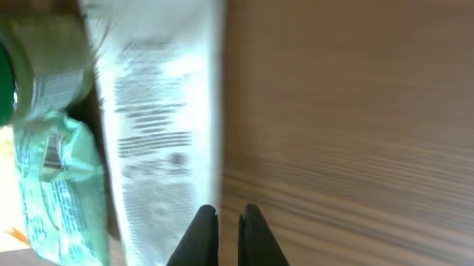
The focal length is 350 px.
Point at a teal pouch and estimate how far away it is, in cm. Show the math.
Position in the image: (60, 167)
Opposite edges: (23, 202), (105, 195)
Size in the image = √((105 - 23)² + (202 - 195)²) = 82 px
Actual size ≈ 5.7 cm
Distance from the camera = focal length · actual size / size in the image = 350 · 5.7 / 82 = 24.3 cm
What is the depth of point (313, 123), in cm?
17.9
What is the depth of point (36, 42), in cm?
19.0
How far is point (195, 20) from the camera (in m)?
0.176
